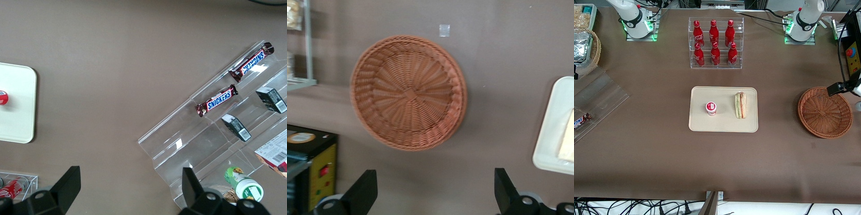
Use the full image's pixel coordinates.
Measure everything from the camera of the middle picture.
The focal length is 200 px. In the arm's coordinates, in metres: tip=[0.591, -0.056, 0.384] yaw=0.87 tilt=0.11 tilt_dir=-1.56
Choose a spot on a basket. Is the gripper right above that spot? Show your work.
Basket: at (409, 92)
Where the gripper would land: (455, 86)
Gap right in the image ≈ -0.121 m
Gap up in the image ≈ -0.017 m
Image right, in the arm's axes = (cos(yaw), sin(yaw)) = (cos(0.87), sin(0.87)) = (0.645, 0.764)
Image up, in the arm's axes = (-sin(yaw), cos(yaw)) = (-0.764, 0.645)
Move = gap right × image right + gap up × image up = -0.121 × (0.645, 0.764) + (-0.017) × (-0.764, 0.645) = (-0.065, -0.103) m
Target = tip + move = (0.591, -0.056) + (-0.065, -0.103) = (0.526, -0.159) m
Length of the move = √((-0.065)² + (-0.103)²) = 0.122 m
Lined up (within 0.02 m)? 0.122 ≥ 0.02, so no
